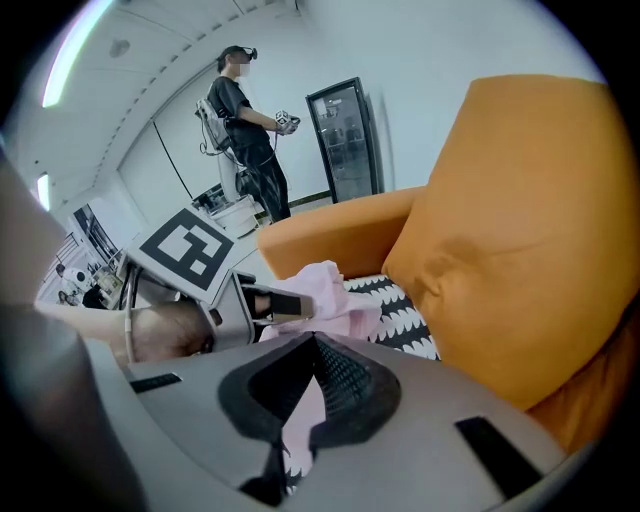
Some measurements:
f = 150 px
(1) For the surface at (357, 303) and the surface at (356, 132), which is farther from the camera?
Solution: The surface at (356, 132).
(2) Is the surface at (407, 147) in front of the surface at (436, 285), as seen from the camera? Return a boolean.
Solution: False
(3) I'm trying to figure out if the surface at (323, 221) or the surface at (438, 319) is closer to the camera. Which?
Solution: The surface at (438, 319).
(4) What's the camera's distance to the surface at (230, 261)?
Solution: About 107 millimeters.
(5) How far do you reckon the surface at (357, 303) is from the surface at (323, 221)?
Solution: About 174 millimeters.
